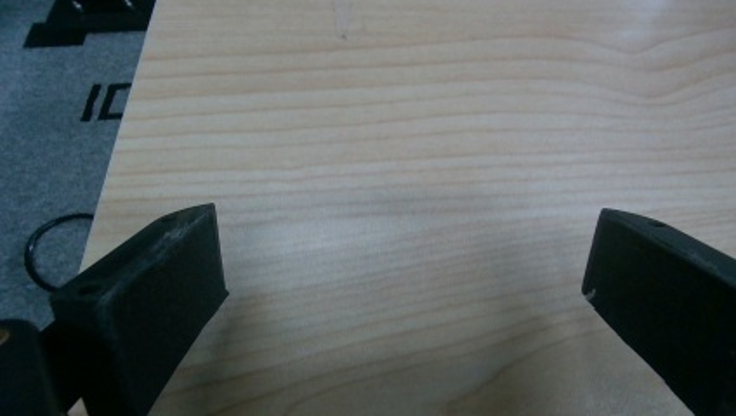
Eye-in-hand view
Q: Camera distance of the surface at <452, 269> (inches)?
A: approximately 4.3 in
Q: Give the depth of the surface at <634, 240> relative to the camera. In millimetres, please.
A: approximately 77 mm
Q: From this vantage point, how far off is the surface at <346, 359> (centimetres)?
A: approximately 9.7 cm
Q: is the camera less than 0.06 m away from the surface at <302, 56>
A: no
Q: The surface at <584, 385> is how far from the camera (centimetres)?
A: approximately 9.5 cm
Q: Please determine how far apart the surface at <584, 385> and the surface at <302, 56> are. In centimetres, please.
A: approximately 14.3 cm
